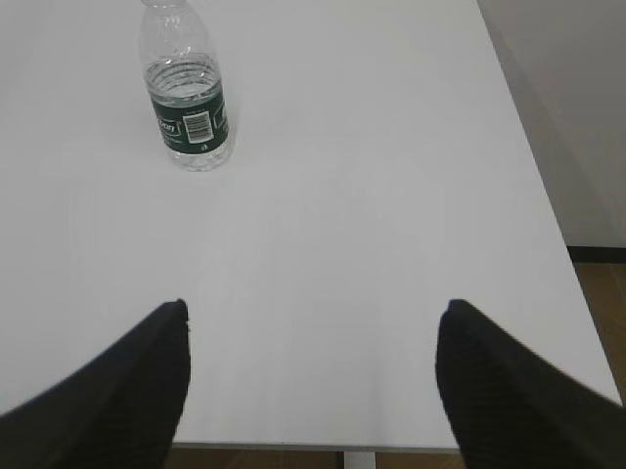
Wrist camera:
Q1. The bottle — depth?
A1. About 37.7 cm.

